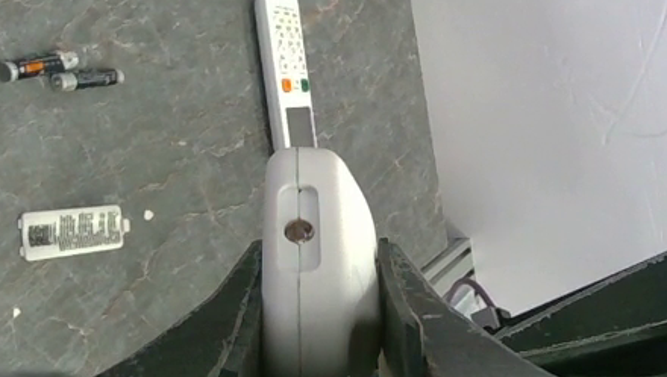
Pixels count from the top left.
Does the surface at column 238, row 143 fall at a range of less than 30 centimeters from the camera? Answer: No.
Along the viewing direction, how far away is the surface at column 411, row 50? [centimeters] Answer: 75.8 centimeters.
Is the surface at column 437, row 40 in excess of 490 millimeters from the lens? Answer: Yes.
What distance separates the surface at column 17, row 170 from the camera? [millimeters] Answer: 320 millimeters.
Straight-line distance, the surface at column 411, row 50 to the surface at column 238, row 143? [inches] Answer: 13.9 inches.
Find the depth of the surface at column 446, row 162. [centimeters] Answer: 85.5 centimeters.
